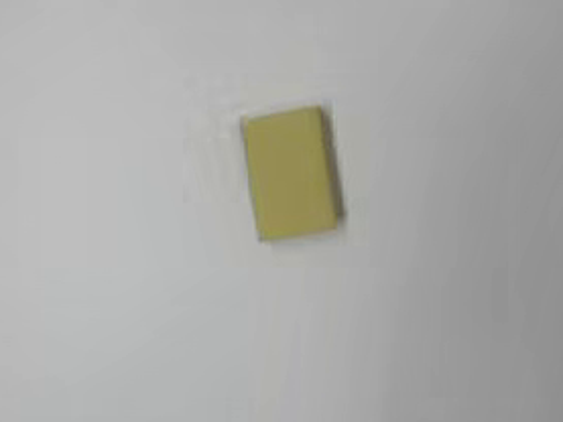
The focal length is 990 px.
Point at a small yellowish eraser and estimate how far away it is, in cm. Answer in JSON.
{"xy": [285, 143], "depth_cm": 24.4}
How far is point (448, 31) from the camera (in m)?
0.245
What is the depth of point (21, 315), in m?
0.273
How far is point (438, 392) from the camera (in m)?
0.269
